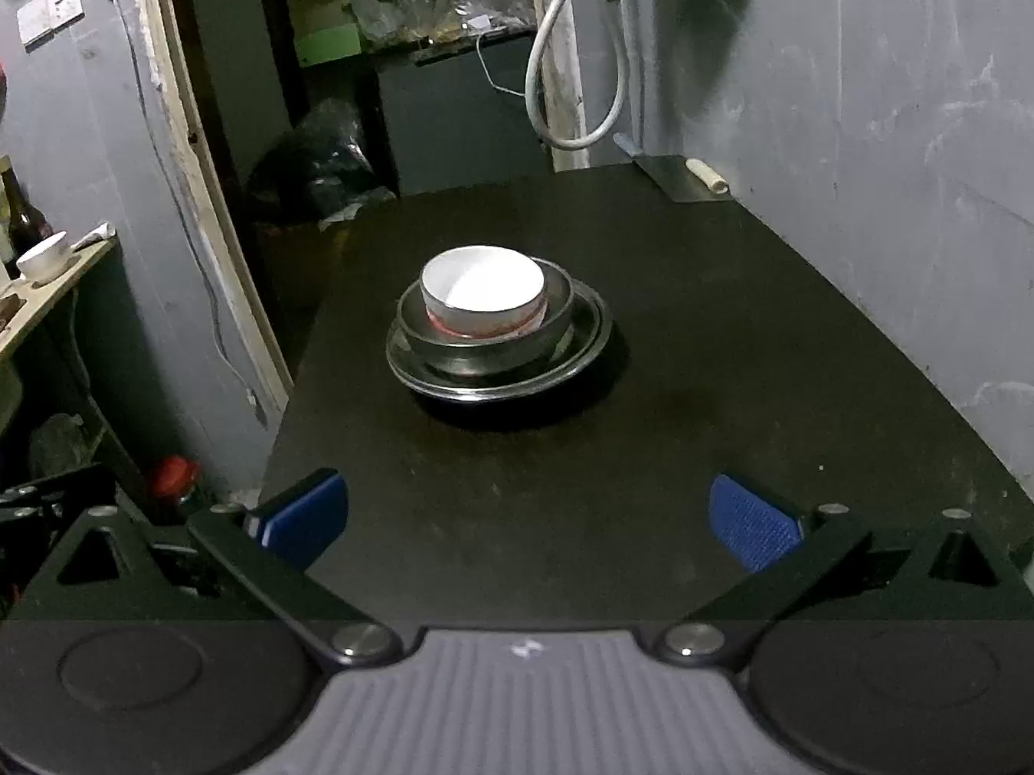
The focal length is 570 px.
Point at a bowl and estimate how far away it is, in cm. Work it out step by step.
Pixel: (481, 291)
Opposite edges: (421, 291), (543, 291)
Span in the image = 543 - 421 = 122 px
Real span ≈ 8.3 cm
Distance = focal length · real span / span in the image = 570 · 8.3 / 122 = 38.8 cm
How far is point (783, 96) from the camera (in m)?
0.487
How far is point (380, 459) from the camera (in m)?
0.366
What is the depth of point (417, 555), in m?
0.297
